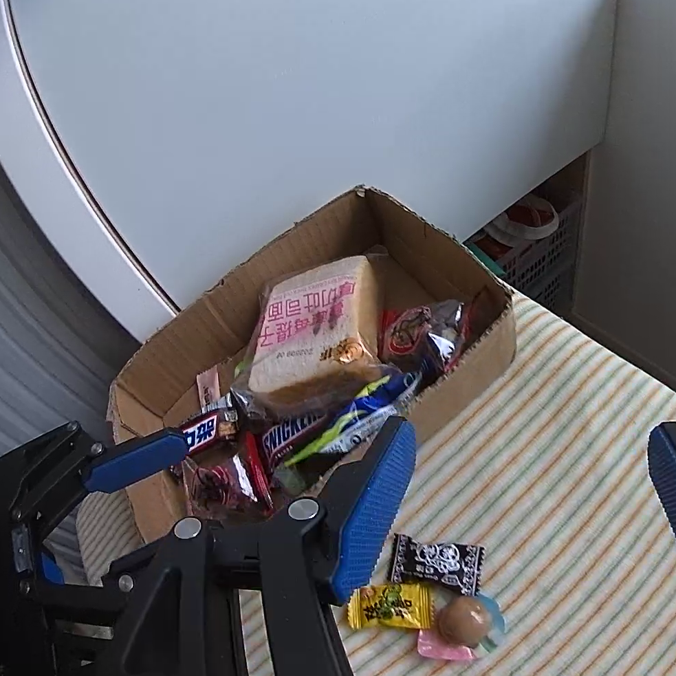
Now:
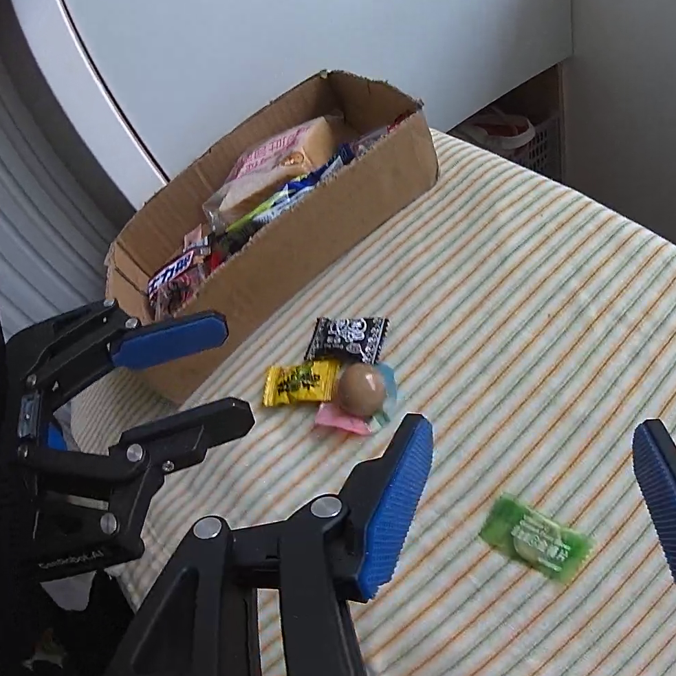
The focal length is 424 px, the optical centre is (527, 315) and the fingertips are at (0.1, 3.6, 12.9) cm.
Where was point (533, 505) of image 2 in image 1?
out of view
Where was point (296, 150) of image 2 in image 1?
[349, 333]
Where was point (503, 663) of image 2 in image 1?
out of view
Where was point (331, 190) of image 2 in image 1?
[412, 414]
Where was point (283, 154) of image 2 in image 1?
[329, 327]
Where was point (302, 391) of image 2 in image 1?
[396, 619]
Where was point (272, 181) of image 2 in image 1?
[324, 373]
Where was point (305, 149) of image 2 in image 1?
[357, 326]
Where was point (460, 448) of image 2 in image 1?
[569, 668]
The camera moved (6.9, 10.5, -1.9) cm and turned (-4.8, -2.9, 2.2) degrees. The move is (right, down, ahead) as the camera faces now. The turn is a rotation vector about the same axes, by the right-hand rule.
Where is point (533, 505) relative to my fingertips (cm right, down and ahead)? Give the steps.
In image 1: out of view, so can't triangulate
Depth ~ 17.8 cm
Right of the camera ~ 0.3 cm
Down from the camera ~ 8.6 cm
From the fingertips = (right, down, depth) - fingertips = (0.3, 8.6, 17.8) - (0.1, 3.6, 12.9) = (0.2, 5.0, 4.9) cm
Is that point where the fingertips would close? no
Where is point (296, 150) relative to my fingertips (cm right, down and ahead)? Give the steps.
In image 1: (349, 333)
Lens distortion: too large to triangulate
Depth ~ 23.7 cm
Right of the camera ~ -15.5 cm
Down from the camera ~ -11.1 cm
From the fingertips = (right, down, depth) - fingertips = (-15.5, -11.1, 23.7) - (0.1, 3.6, 12.9) = (-15.6, -14.7, 10.8) cm
Is that point where the fingertips would close? no
